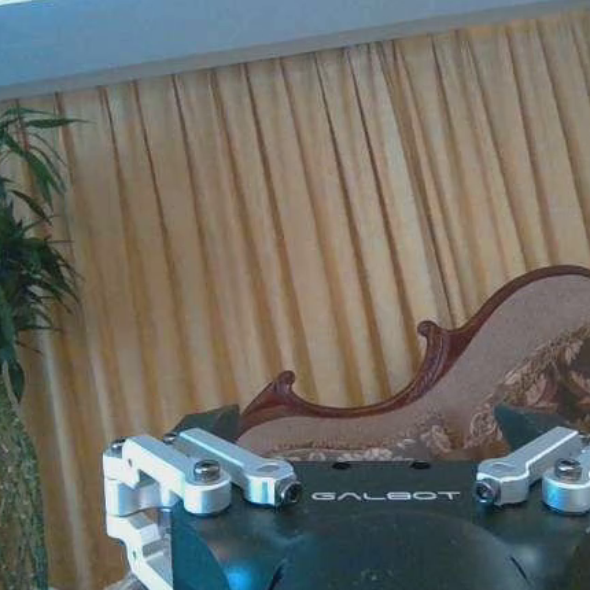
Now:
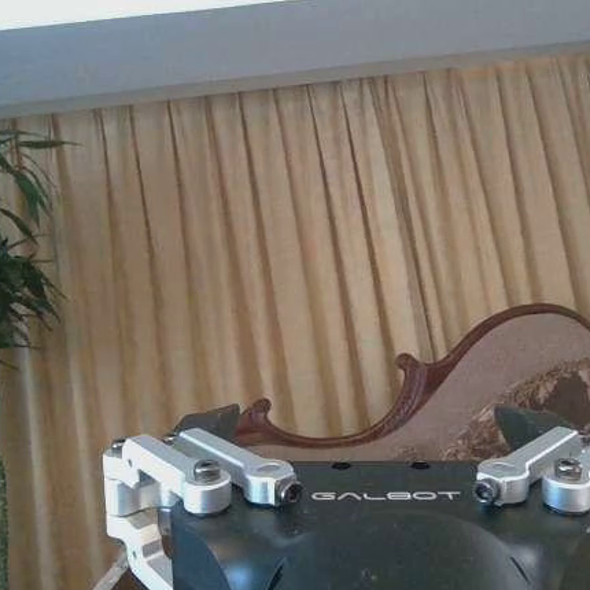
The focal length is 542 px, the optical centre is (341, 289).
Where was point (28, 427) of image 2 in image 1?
[52, 409]
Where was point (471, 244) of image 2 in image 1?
[486, 209]
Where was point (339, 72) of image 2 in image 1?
[345, 37]
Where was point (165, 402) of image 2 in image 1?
[186, 381]
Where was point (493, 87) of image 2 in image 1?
[503, 46]
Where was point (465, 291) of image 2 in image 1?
[482, 257]
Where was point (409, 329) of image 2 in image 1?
[428, 297]
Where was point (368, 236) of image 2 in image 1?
[382, 205]
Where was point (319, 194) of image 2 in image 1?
[330, 164]
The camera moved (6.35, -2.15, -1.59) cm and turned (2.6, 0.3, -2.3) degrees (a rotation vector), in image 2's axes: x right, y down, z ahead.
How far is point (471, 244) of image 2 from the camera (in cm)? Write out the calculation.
Same point in image 1: (486, 209)
Lens distortion: small
With the camera's turn undone = (486, 209) rotated by (-2.6, -0.3, 2.3) degrees = (485, 240)
Parallax in x = 485 - 471 = 14 px
Pixels from centre = 485 - 341 = 144 px
Depth = (focal length · move right - pixels from centre · move ahead) / parallax = (542 · 6.35 - 144 · (-1.59)) / 14 = (3441.7 - (-228.96)) / 14 = 3670.66 / 14 = 262.2 cm
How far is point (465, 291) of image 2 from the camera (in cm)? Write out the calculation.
Same point in image 1: (482, 257)
Lens distortion: small
With the camera's turn undone = (482, 257) rotated by (-2.6, -0.3, 2.3) degrees = (479, 287)
Parallax in x = 479 - 465 = 14 px
Pixels from centre = 479 - 341 = 138 px
Depth = (focal length · move right - pixels from centre · move ahead) / parallax = (542 · 6.35 - 138 · (-1.59)) / 14 = (3441.7 - (-219.42)) / 14 = 3661.12 / 14 = 261.5 cm
